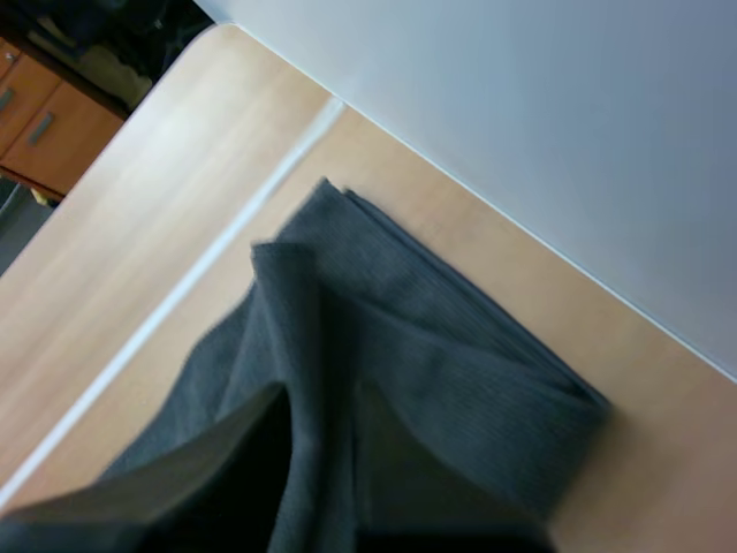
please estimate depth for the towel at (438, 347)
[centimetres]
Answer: around 18.5 cm
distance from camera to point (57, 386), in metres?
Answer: around 0.327 m
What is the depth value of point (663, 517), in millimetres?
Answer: around 134 mm
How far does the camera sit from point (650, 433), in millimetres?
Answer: around 142 mm
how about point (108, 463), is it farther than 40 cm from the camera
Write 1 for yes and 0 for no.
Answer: 0
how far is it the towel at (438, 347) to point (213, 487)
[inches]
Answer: around 5.2 in
